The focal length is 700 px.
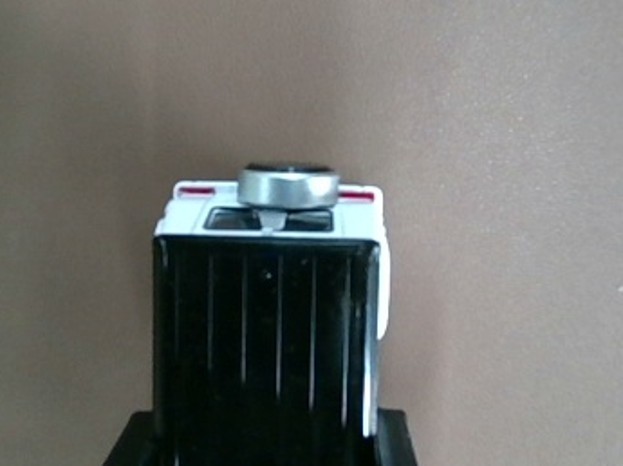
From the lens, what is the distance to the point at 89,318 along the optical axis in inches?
7.01

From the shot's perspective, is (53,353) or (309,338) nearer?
(309,338)

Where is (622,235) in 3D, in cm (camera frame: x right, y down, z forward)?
(7.5, 0.1, 16.8)

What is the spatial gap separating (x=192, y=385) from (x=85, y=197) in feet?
0.22

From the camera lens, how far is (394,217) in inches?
6.70

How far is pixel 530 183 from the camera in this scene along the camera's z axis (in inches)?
6.59

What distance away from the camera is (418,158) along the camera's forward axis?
16.8 centimetres

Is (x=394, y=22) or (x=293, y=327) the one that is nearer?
(x=293, y=327)

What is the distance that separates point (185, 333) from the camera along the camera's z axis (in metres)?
0.13

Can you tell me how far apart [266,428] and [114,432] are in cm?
6.9

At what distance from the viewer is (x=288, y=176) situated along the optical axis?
0.13 metres

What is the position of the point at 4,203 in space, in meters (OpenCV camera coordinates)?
(-0.077, -0.008, 0.174)

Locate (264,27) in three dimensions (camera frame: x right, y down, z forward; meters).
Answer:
(-0.011, -0.049, 0.164)

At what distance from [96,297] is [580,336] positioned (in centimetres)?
12.0

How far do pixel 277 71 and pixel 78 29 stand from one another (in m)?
0.05

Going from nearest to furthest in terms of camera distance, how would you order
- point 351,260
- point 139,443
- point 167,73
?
1. point 351,260
2. point 139,443
3. point 167,73

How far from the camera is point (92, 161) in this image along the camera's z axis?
0.562 feet

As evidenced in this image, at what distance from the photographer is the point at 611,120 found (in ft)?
0.54

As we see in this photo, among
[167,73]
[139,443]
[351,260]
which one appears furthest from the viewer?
[167,73]

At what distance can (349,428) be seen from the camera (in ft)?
0.43

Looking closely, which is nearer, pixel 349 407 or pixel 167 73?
pixel 349 407

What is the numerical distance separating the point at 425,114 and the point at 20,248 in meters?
0.11

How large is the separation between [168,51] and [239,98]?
0.02 m
